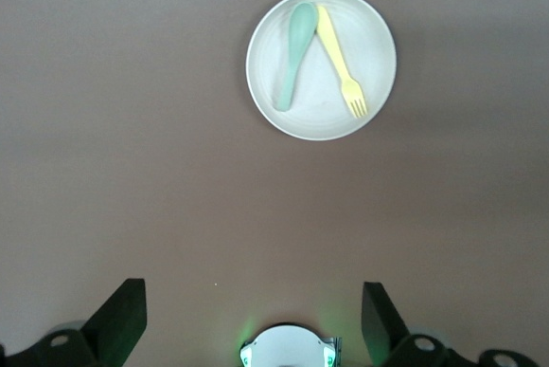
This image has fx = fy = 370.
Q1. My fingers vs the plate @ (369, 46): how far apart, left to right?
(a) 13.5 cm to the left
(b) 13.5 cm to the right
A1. b

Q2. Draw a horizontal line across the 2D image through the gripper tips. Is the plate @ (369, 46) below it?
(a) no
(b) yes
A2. a

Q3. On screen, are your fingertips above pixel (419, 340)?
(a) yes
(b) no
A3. a

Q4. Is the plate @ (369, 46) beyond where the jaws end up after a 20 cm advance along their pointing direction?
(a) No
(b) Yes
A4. b

